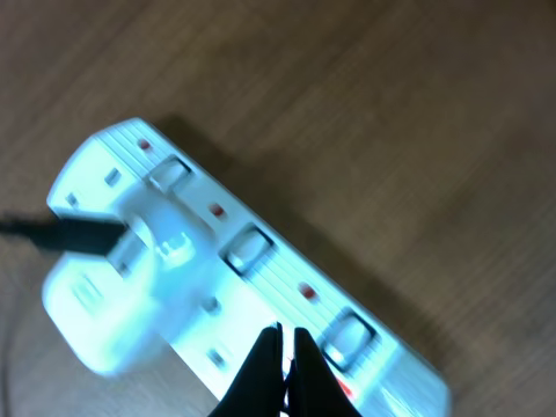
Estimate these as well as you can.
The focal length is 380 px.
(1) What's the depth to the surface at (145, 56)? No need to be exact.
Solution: 224 millimetres
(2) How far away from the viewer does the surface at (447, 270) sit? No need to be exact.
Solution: 155 millimetres
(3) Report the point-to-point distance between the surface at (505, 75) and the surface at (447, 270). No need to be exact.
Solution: 89 millimetres
